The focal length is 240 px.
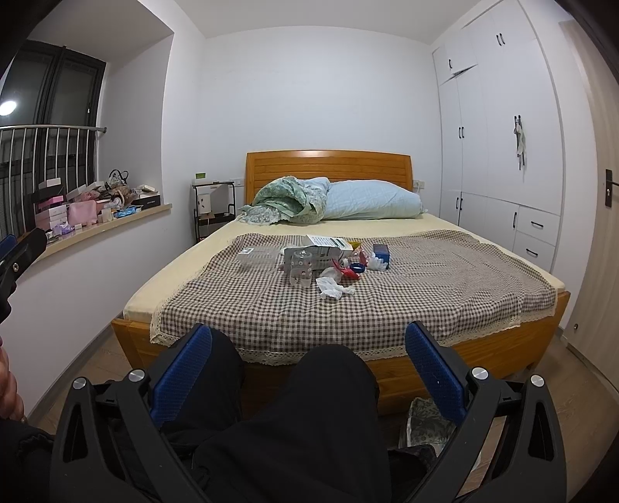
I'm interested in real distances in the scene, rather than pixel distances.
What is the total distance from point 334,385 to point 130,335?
57.1 centimetres

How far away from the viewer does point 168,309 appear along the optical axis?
0.53 meters

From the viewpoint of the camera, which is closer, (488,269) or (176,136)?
(488,269)

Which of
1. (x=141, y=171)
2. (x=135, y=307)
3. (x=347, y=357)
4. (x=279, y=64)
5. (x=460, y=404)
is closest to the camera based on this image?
(x=460, y=404)

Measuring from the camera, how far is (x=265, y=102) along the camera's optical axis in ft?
6.78

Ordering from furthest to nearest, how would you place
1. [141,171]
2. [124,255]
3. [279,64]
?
[279,64] > [141,171] > [124,255]

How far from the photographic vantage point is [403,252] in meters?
1.00

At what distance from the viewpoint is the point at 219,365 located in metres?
0.37

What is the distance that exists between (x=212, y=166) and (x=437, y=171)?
2.49 m

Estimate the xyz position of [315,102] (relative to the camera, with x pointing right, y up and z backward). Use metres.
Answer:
(0.080, 1.601, -2.091)

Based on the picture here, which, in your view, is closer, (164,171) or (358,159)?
(164,171)

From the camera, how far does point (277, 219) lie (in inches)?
60.08

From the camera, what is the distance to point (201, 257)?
91.7cm

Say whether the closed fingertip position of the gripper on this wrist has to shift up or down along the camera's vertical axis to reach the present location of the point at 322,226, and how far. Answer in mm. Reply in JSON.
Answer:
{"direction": "up", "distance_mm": 234}

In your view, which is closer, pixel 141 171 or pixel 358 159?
pixel 141 171

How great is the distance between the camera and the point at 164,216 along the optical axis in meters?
1.68

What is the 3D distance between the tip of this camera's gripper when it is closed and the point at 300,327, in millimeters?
404

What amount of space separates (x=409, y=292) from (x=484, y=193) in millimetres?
1759

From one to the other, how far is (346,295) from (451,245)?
0.81 m

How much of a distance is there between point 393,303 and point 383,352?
129 millimetres

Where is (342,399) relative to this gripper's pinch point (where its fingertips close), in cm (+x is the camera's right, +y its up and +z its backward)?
(4.6, -15.4, -14.9)

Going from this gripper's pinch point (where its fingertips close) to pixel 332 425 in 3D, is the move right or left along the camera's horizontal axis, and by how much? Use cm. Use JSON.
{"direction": "right", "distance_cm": 3.0}

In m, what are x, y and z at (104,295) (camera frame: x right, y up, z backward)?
(-1.163, -0.220, -0.990)

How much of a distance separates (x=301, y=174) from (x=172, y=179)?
4.002 ft

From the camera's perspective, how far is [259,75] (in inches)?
77.19

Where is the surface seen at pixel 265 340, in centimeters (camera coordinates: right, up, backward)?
(-9.3, -18.6, -50.8)

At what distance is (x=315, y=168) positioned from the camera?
223.7cm
